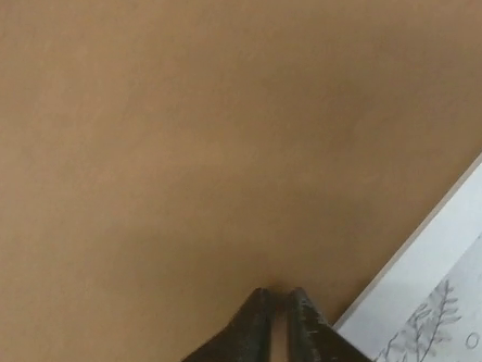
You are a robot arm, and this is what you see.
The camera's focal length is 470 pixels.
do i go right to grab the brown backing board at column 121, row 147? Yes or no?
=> No
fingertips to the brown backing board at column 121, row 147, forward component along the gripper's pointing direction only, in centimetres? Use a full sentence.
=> Along the tool axis, the brown backing board at column 121, row 147 sits beyond the tool tip by 2.8 centimetres.
